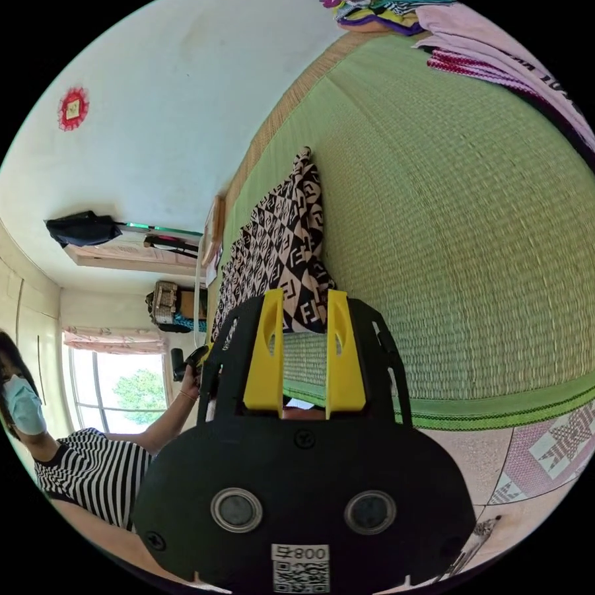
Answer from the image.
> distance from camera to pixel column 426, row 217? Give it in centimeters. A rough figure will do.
About 13 centimeters from the camera.
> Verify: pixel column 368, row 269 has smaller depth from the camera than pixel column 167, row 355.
Yes.
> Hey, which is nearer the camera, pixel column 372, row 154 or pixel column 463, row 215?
Pixel column 463, row 215 is the nearer one.
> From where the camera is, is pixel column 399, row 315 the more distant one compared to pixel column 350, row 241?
No.
